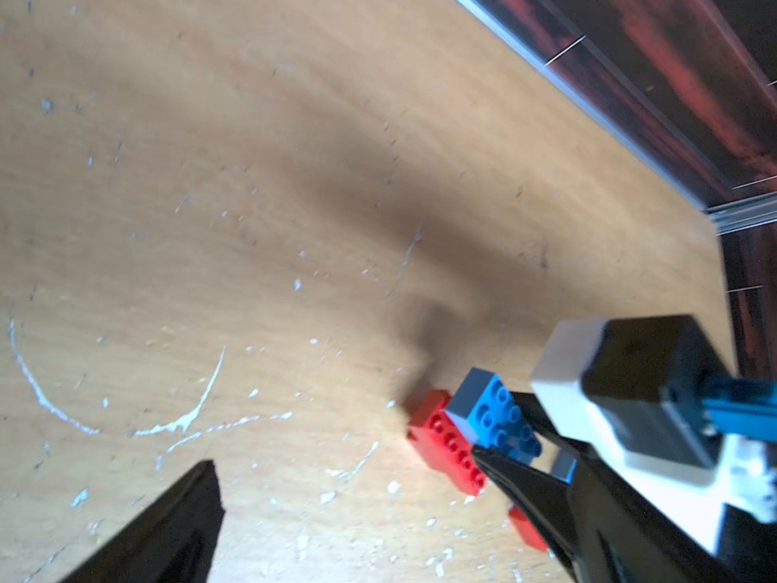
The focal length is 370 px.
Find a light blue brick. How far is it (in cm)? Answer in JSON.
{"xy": [482, 409], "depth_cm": 21.1}
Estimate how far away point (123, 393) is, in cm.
19.6
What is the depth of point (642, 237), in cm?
54.6
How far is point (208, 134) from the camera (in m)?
0.247
